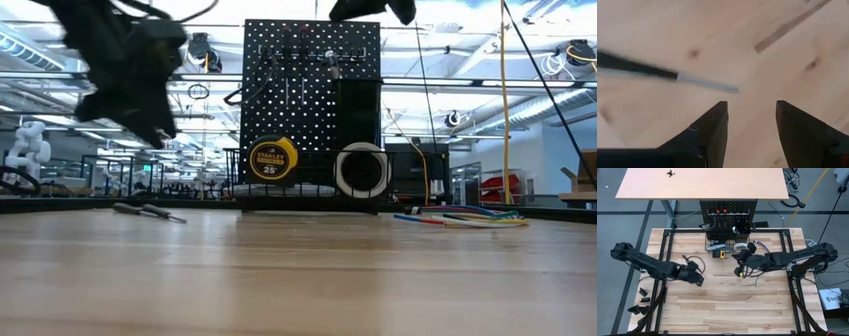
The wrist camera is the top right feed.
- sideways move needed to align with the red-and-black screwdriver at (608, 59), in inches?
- My estimate is 4.8 inches left.
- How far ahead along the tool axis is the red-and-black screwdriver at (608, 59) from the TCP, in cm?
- I'd say 6.8 centimeters.
